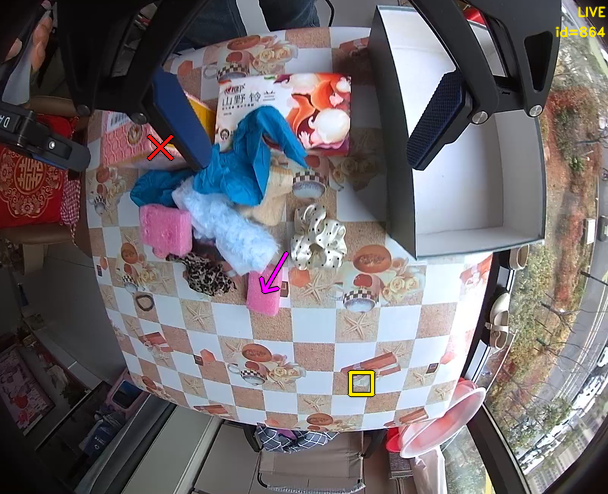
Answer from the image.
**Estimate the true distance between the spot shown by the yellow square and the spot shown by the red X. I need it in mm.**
448

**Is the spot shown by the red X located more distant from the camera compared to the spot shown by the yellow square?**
Nope

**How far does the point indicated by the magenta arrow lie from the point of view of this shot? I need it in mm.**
309

